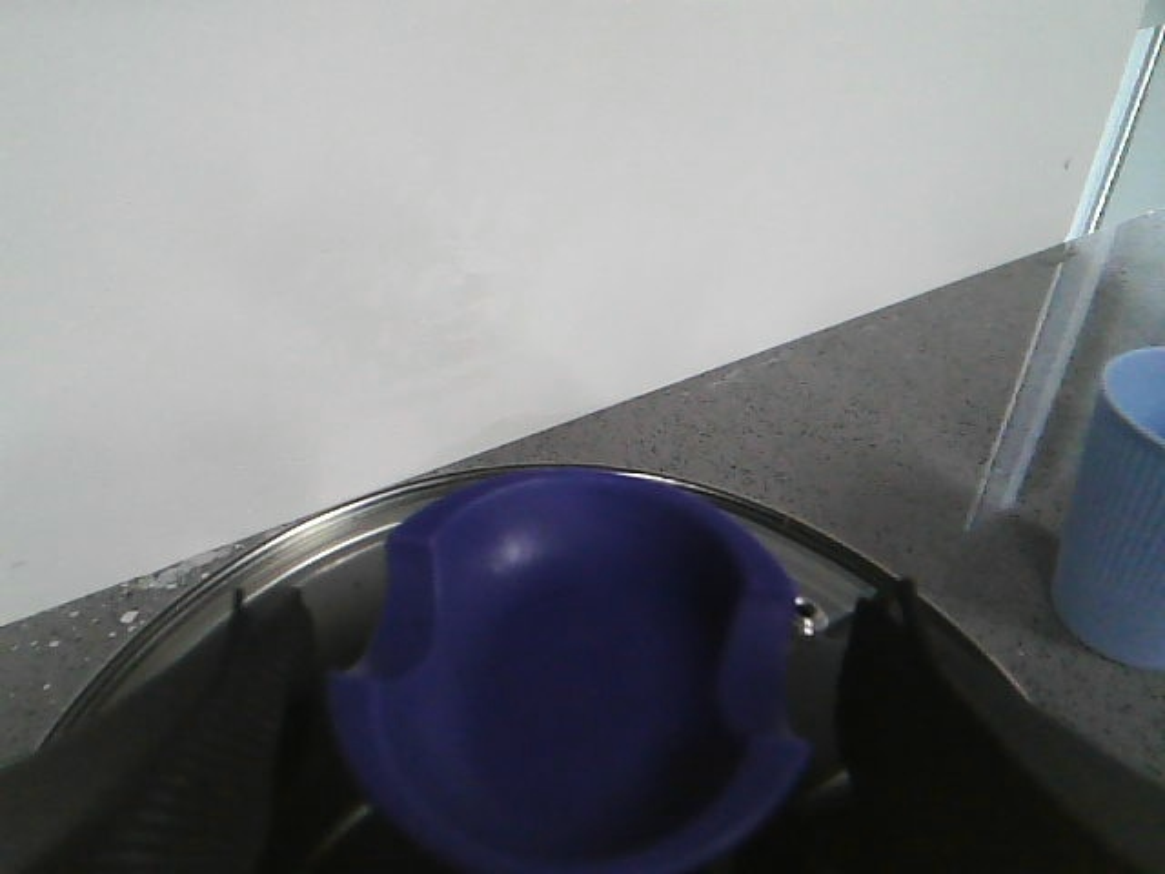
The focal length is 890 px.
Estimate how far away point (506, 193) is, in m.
0.379
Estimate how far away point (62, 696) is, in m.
0.327
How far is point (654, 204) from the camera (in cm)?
42.7
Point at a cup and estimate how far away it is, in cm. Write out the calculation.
Location: (1111, 569)
Endpoints: (1108, 365), (1108, 654)
Size in the image = 654 - 365 = 289 px
True size ~ 11.2 cm
Depth = focal length * true size / size in the image = 890 * 11.2 / 289 = 34.5 cm
